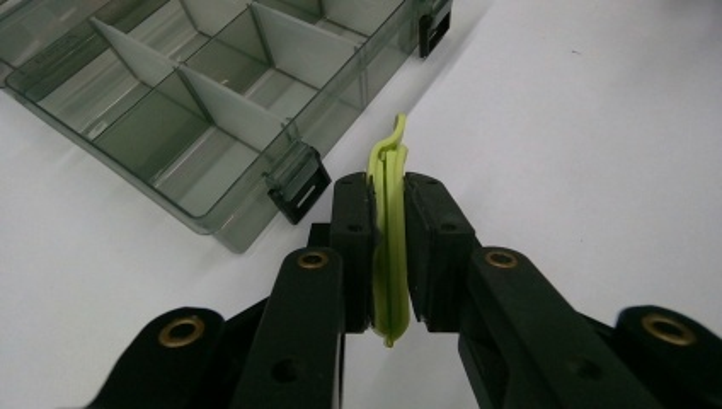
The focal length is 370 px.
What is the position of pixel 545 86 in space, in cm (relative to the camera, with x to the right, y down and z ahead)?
(9.7, -6.3, 19.4)

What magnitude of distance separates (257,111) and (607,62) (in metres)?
0.186

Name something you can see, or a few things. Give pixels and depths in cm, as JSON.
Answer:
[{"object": "yellow-green clip", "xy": [389, 212], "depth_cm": 9.5}]

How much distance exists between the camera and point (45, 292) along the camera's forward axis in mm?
160

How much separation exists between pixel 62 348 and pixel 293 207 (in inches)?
4.29

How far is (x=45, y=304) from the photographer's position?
0.157 meters

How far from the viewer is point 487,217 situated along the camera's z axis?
16.3cm

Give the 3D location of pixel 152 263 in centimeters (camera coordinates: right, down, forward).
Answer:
(-9.2, 2.6, 16.3)

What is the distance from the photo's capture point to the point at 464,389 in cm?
13.3

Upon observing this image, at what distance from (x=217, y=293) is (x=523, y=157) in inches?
5.95

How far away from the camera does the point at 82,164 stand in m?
0.190

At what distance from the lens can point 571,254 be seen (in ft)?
0.501

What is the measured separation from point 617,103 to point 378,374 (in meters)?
0.176

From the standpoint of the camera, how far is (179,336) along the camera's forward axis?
0.061 meters

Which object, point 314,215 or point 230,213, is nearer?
point 230,213

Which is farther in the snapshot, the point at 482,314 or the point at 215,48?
the point at 215,48

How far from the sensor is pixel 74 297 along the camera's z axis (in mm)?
158

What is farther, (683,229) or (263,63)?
(263,63)
